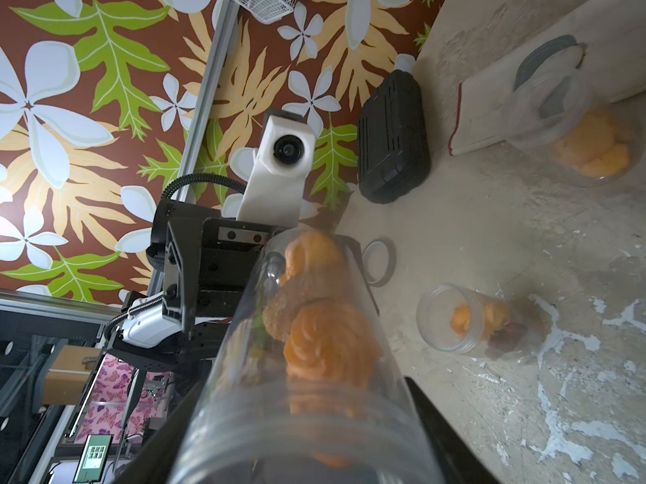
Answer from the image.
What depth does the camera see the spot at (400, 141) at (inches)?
19.7 in
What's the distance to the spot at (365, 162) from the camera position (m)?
0.581 m
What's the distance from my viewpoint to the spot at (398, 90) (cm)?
54.8 cm
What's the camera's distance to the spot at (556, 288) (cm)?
31.9 cm
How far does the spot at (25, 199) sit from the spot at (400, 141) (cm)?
76.8 cm
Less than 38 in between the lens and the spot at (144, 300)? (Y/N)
Y
